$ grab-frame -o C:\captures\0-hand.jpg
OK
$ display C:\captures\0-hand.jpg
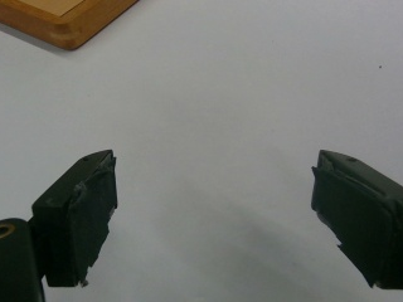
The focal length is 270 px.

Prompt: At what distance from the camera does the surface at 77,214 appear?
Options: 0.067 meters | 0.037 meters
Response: 0.067 meters

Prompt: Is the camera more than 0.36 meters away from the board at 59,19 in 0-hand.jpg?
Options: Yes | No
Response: No

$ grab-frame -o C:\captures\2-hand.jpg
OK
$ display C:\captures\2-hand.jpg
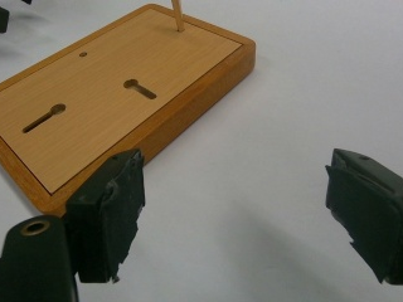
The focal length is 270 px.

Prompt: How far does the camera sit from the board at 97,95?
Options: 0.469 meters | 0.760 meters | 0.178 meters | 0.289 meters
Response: 0.178 meters

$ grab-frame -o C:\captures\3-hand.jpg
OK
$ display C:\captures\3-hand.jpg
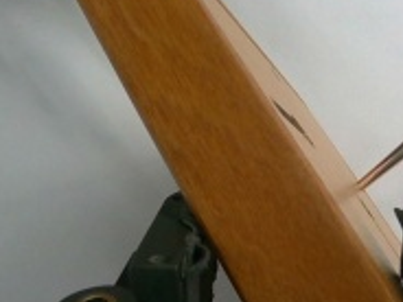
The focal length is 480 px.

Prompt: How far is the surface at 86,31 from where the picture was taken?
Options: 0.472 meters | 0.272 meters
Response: 0.272 meters

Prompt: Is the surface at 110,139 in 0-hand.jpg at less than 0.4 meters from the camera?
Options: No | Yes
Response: Yes

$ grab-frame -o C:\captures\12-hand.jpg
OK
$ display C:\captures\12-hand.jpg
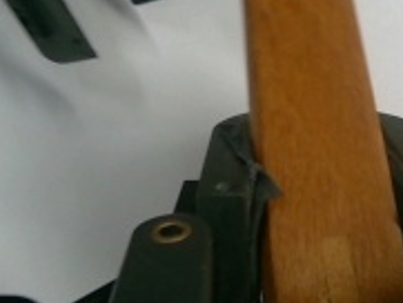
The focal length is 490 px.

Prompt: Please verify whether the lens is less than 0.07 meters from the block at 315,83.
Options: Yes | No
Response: No

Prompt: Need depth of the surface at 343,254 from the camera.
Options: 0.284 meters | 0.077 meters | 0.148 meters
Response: 0.077 meters

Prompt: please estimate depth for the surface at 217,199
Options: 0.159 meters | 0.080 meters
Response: 0.080 meters

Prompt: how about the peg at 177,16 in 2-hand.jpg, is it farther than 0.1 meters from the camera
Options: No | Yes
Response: Yes

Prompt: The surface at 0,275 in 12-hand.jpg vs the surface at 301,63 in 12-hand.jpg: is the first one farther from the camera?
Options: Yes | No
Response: Yes

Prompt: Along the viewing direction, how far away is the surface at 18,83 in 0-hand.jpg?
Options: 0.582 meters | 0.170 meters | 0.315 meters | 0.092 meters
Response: 0.170 meters

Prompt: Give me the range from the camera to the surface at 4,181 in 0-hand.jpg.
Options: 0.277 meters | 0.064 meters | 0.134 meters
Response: 0.134 meters

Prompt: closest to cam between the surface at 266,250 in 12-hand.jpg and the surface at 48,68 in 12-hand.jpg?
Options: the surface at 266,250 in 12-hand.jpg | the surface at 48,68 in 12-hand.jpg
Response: the surface at 266,250 in 12-hand.jpg

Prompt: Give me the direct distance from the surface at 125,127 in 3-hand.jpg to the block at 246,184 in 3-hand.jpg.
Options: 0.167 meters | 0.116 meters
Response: 0.167 meters

